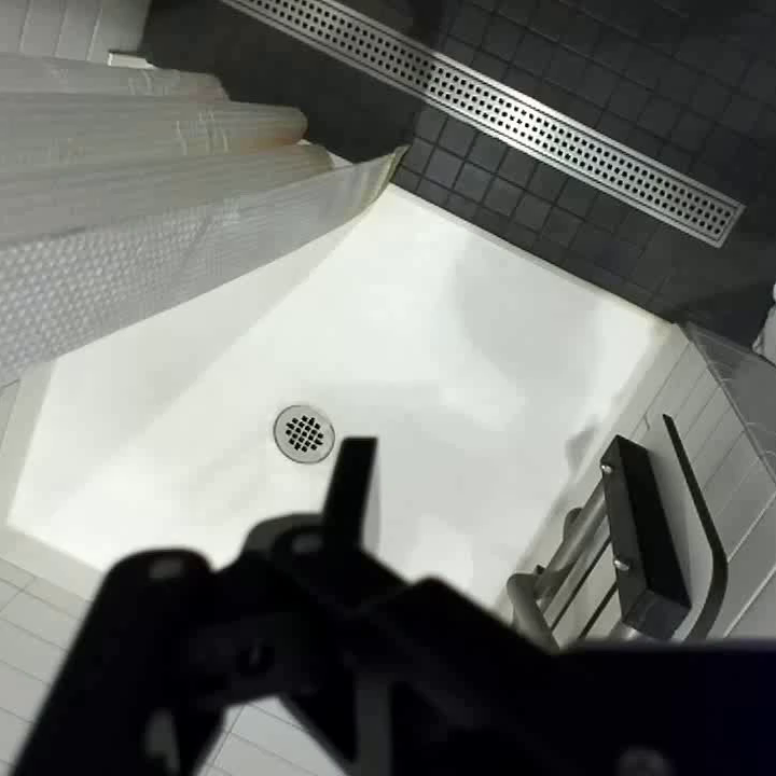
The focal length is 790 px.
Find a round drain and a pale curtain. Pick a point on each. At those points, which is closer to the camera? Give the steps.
Round drain: pixel (304, 432), depth ≈ 146.9 cm
Pale curtain: pixel (26, 237), depth ≈ 44.9 cm
Compare the depths: 44.9 < 146.9
Closer to the camera: pale curtain
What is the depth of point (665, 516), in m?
0.731
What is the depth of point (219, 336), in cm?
145.1
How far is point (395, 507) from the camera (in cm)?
148.3
